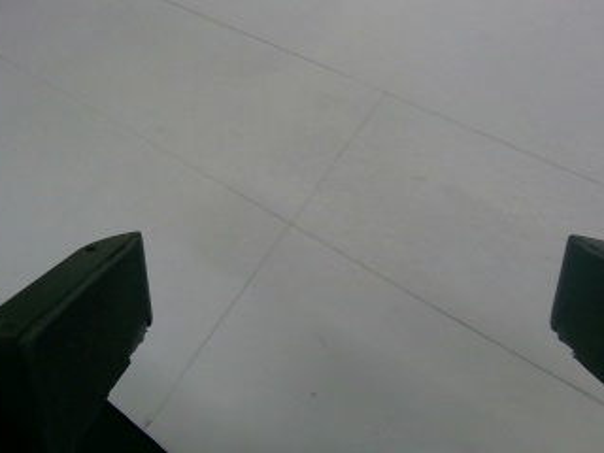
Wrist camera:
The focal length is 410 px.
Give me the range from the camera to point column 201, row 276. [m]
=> 0.195 meters
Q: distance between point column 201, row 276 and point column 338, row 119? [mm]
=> 109 millimeters
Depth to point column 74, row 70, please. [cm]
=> 26.0 centimeters
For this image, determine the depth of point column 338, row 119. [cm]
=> 22.2 centimeters
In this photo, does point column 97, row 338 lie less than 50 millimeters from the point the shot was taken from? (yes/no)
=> no
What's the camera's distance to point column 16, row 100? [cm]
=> 25.5 centimeters
